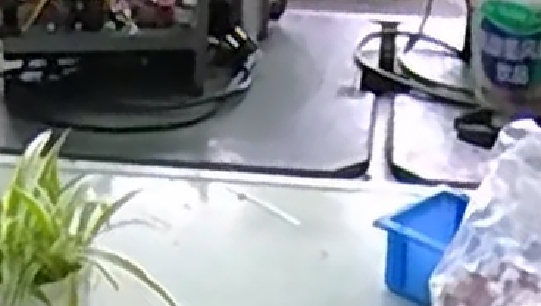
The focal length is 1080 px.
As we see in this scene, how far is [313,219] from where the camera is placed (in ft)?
3.74

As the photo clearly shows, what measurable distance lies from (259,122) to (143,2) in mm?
230

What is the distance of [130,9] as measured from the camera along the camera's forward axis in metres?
1.41

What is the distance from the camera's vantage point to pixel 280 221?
3.715 feet

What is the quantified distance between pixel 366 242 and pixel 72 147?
1.179 ft

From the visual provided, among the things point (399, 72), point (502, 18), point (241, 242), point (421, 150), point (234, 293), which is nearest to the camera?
point (502, 18)

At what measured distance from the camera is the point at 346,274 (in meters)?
1.03

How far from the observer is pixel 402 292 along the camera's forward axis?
3.195ft

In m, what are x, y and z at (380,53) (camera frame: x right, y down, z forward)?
(0.159, -0.144, 1.574)

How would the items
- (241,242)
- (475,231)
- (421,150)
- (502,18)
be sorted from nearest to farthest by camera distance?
(502,18) < (475,231) < (241,242) < (421,150)

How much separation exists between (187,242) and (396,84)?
0.50 meters

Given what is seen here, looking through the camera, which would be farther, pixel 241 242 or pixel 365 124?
pixel 365 124

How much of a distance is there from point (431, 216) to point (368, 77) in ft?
1.71

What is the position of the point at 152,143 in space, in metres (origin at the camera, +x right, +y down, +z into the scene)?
(-0.140, -0.011, 1.277)

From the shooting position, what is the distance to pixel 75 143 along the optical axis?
123.0 cm

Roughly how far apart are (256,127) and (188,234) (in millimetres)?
269

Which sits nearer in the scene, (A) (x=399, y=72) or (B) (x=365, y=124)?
(B) (x=365, y=124)

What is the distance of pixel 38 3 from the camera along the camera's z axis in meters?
1.33

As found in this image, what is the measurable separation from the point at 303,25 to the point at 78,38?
428 mm

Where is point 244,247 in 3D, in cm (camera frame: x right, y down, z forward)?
(-2.6, 9.5, 108.4)

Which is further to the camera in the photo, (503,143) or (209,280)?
(209,280)

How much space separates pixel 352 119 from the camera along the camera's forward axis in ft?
4.46

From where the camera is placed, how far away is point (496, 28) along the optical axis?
21.85 inches
